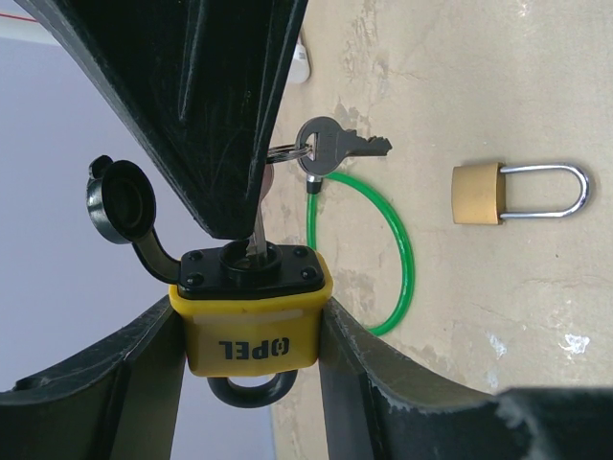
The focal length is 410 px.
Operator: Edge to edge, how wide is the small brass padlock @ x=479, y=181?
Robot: 46 mm
